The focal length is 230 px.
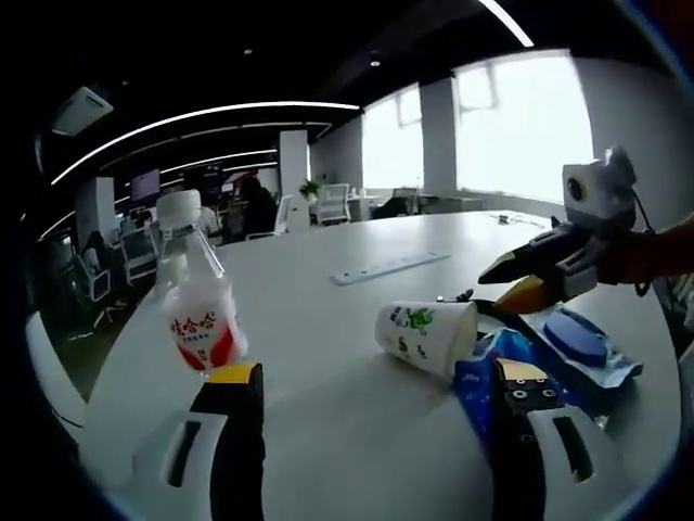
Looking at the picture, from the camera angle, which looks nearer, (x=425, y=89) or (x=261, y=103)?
(x=425, y=89)

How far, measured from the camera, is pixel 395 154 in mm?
3561

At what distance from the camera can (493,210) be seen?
225.3cm

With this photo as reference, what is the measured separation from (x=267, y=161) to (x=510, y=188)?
552.0 cm

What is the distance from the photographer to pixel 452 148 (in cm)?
254.0

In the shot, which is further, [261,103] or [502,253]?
[261,103]

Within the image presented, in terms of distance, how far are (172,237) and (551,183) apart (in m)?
2.56

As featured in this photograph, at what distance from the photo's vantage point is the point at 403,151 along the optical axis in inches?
133.22

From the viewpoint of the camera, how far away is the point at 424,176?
3.11 m

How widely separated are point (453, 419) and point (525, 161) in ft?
8.45

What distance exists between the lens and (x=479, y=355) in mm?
178

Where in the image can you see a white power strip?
(389, 267)

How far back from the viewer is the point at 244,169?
190.84 inches

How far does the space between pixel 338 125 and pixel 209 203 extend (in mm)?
3702

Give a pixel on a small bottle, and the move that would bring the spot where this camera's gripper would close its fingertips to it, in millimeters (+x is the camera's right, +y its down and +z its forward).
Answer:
[196, 288], offset (-97, -39, -19)

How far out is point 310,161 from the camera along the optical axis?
578.4 cm

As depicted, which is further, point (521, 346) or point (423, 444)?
point (521, 346)

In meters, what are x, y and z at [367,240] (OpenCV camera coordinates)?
(-0.008, -0.082, 0.697)

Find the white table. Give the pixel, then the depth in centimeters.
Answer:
[358,434], 13.7 centimeters

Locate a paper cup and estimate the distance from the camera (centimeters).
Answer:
[424,337], 17.2 centimeters

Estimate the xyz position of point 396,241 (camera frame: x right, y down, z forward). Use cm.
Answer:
(7.9, -7.7, 67.3)
